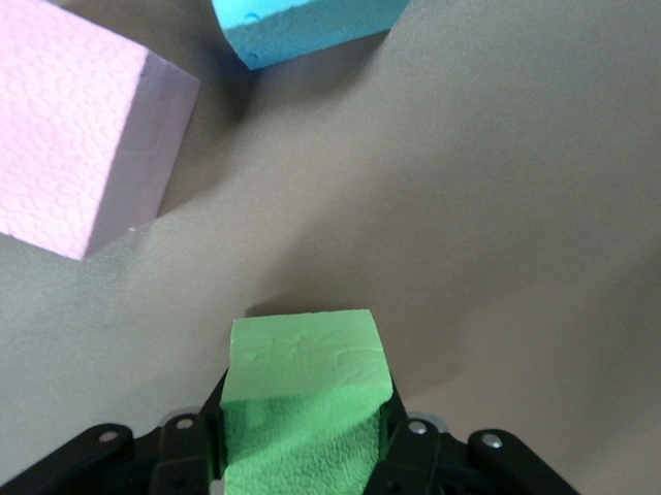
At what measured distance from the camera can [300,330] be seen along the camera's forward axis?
159 millimetres

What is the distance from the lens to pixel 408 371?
0.645ft

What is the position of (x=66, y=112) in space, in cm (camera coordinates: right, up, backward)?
(-6.7, 3.5, -9.9)

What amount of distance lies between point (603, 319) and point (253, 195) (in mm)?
180

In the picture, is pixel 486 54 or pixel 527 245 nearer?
pixel 486 54

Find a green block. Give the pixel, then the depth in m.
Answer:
(304, 397), 0.129 m

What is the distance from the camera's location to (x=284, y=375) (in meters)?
0.135

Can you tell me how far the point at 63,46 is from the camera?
0.095 meters

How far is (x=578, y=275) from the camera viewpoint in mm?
191

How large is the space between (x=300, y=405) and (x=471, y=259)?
103 mm

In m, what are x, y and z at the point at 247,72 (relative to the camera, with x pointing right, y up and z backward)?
(-0.034, 0.070, -0.156)

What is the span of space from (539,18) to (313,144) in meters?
0.104

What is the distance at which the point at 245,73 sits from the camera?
0.156m

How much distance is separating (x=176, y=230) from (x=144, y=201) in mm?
29

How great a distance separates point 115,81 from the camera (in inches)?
3.87

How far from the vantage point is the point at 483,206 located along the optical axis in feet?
0.584

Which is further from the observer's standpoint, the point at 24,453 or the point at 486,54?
the point at 24,453

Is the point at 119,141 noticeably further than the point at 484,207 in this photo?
No
